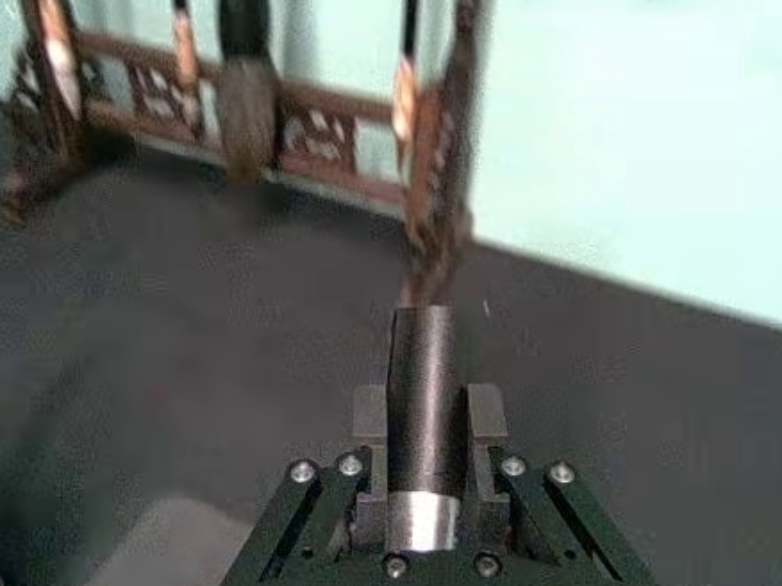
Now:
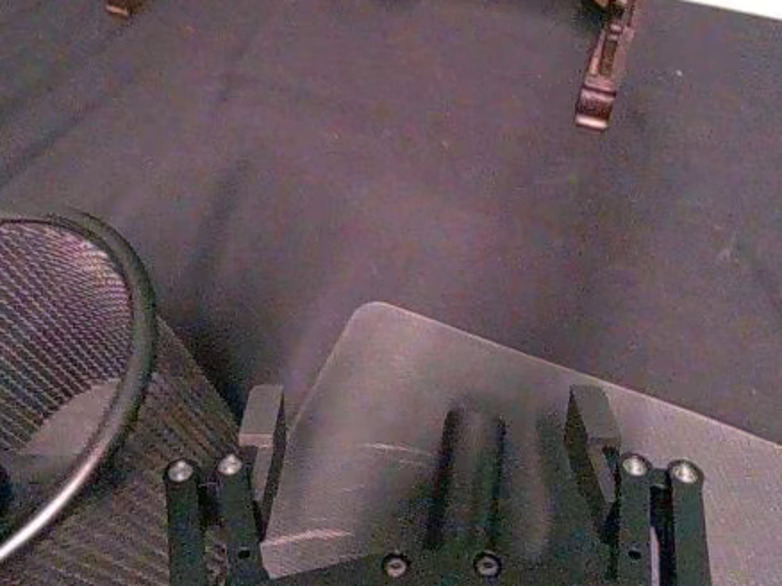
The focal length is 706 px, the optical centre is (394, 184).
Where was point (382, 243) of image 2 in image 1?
[198, 441]
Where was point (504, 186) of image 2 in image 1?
[317, 395]
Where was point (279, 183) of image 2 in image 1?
[118, 380]
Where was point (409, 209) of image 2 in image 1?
[229, 411]
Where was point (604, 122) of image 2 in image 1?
hidden
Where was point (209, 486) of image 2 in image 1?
on the gripper
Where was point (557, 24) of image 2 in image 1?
[385, 254]
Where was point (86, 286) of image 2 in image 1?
out of view
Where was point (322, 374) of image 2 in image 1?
[113, 563]
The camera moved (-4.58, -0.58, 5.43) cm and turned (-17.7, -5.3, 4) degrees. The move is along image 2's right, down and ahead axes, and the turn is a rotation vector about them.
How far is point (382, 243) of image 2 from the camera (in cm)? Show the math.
In image 1: (198, 441)
Lens distortion: small
With the camera's turn undone = (198, 441) rotated by (17.7, 5.3, -4) degrees = (286, 219)
Shift in x = 286 − 382 = -96 px
Pixels from centre = 286 − 394 = -108 px
Depth = (focal length × move right − pixels from centre × move ahead) / shift = (706 × (-4.58) − (-108) × 5.43) / (-96) = (-3233.48 − (-586.44)) / (-96) = -2647.04 / (-96) = 27.6 cm
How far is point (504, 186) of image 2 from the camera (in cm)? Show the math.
In image 1: (317, 395)
Lens distortion: small
With the camera's turn undone = (317, 395) rotated by (17.7, 5.3, -4) degrees = (392, 173)
Shift in x = 392 − 504 = -112 px
Pixels from centre = 392 − 394 = -2 px
Depth = (focal length × move right − pixels from centre × move ahead) / shift = (706 × (-4.58) − (-2) × 5.43) / (-112) = (-3233.48 − (-10.86)) / (-112) = -3222.62 / (-112) = 28.8 cm
